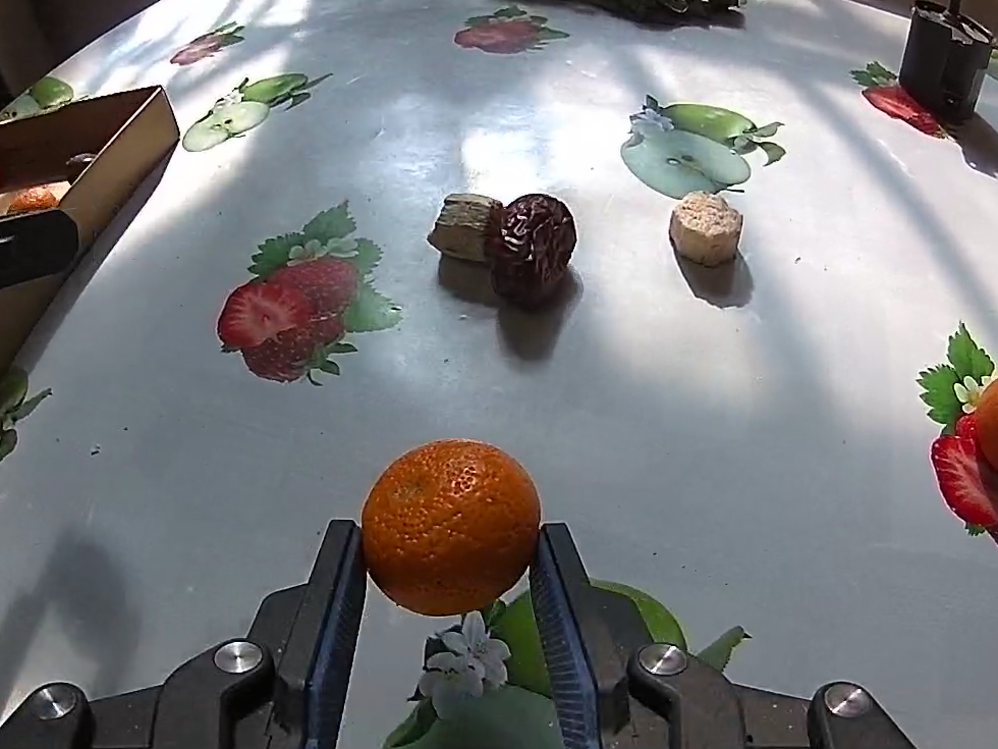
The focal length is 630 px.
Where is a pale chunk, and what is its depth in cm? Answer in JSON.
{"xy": [464, 225], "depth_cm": 21.8}
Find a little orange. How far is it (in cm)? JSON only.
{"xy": [451, 526], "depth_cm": 10.6}
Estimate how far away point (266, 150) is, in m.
0.315
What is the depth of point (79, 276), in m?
0.278
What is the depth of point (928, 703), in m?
0.111
